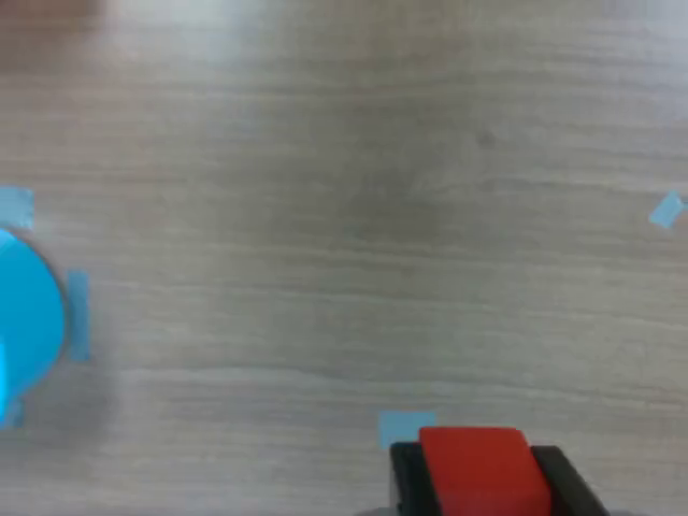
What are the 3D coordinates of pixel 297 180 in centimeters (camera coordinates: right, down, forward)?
(-2.1, -3.6, 29.8)

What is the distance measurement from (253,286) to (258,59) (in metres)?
0.102

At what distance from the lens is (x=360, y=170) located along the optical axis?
296 mm

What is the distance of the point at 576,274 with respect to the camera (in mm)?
305

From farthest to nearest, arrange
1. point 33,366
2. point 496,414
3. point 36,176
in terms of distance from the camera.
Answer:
1. point 496,414
2. point 36,176
3. point 33,366

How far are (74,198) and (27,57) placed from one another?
0.063 m

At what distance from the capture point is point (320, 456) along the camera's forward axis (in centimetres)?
32.6

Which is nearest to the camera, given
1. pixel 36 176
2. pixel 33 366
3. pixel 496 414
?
pixel 33 366

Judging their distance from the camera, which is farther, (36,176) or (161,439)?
(161,439)

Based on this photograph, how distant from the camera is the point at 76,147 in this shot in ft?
0.971

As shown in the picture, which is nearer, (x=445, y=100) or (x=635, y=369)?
(x=445, y=100)

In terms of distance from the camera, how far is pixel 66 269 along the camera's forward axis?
30.7 cm

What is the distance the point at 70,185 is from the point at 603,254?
0.244 meters

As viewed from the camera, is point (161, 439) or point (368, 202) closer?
point (368, 202)

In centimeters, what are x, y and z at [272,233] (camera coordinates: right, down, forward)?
(-3.3, -1.2, 30.3)

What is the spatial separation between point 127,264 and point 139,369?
51 mm

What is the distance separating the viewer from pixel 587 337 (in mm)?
311

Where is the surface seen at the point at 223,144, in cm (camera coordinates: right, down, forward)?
(-5.4, -5.2, 29.5)

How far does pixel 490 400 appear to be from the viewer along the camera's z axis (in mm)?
319

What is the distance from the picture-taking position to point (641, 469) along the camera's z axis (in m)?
0.325

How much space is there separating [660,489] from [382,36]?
0.255 meters

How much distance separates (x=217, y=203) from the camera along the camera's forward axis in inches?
11.82

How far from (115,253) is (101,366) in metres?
0.056
